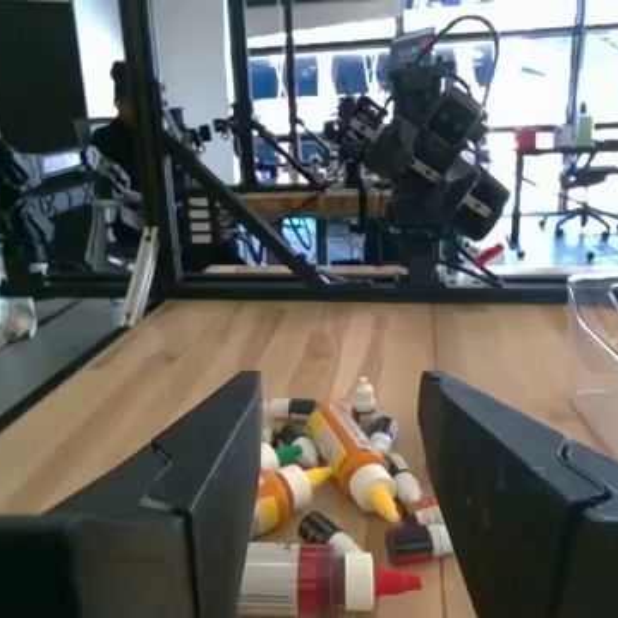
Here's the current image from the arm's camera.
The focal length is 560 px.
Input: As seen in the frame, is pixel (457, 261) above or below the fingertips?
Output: Above.
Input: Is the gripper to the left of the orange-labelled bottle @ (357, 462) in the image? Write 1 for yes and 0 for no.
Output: 1
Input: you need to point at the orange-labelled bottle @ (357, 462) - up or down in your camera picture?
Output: Down.
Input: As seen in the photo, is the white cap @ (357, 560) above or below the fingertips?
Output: Below.
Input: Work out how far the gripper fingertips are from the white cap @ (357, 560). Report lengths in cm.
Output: 20.9 cm.
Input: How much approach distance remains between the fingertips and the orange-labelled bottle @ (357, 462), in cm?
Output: 21.1 cm.
